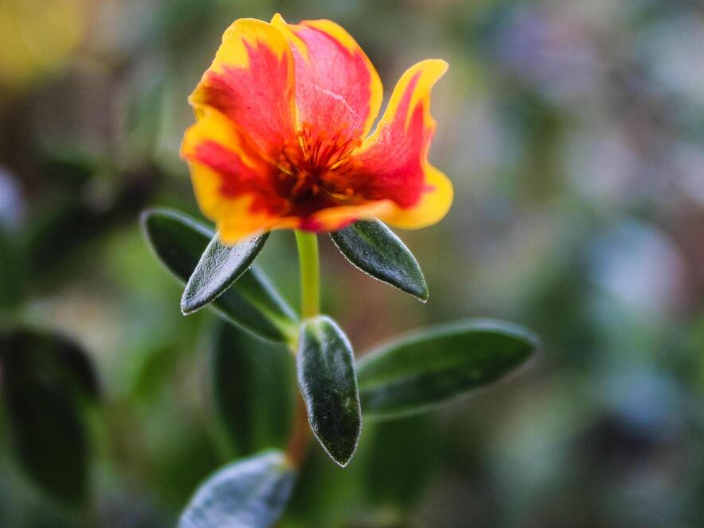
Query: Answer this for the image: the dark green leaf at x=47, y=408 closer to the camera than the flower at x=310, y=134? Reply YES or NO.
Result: NO
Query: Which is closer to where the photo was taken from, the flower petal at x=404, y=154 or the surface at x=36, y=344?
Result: flower petal at x=404, y=154
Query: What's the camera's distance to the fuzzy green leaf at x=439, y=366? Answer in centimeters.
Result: 15.6
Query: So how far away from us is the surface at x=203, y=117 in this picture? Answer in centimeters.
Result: 13.4
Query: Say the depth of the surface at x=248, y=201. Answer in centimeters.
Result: 13.3
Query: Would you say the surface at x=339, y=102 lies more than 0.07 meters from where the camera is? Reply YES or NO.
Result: YES
